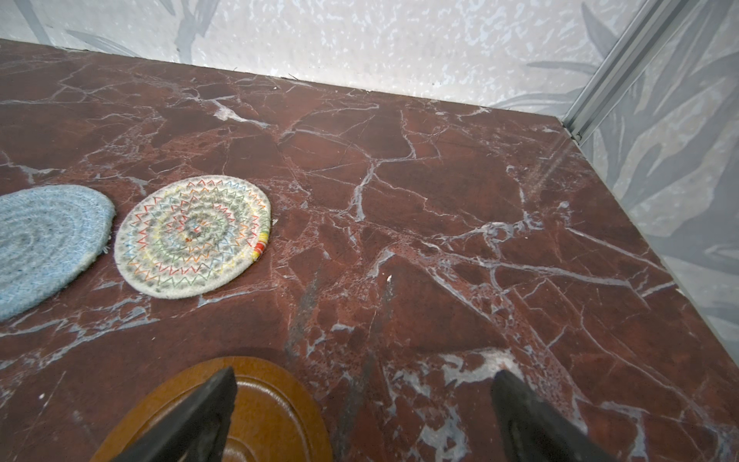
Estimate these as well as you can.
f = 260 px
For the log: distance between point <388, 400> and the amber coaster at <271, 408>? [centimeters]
Approx. 6.2 cm
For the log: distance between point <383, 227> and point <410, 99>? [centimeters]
Approx. 22.5 cm
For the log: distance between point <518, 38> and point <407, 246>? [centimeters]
Approx. 34.0 cm
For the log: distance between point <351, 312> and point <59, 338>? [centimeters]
Approx. 16.7 cm
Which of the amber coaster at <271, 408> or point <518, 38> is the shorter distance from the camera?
The amber coaster at <271, 408>
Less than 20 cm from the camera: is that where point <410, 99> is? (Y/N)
N
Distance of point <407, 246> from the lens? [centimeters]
Approx. 21.3 cm
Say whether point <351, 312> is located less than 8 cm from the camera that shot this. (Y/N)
N
